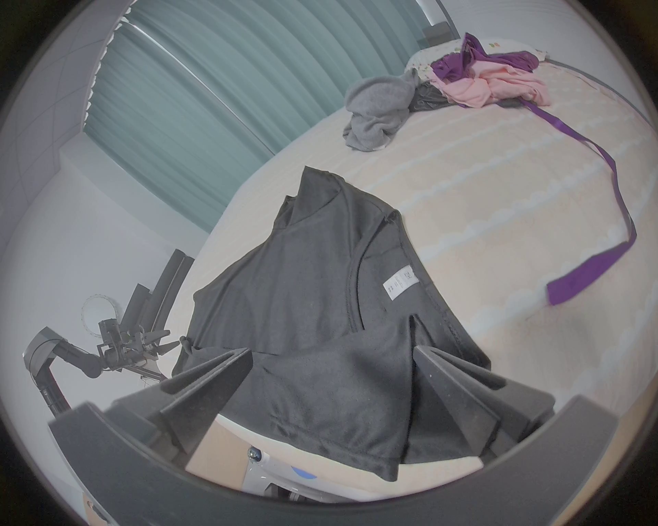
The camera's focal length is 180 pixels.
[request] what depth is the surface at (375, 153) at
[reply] 30.8cm
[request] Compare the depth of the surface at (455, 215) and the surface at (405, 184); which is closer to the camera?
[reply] The surface at (455, 215)
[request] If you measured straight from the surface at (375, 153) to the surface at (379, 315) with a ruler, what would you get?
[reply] 30.7cm
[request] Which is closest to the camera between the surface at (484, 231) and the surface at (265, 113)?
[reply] The surface at (484, 231)
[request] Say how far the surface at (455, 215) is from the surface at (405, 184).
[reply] 9.0cm
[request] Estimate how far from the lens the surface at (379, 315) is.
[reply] 15.3cm
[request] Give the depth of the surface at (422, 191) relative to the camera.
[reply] 19.5cm
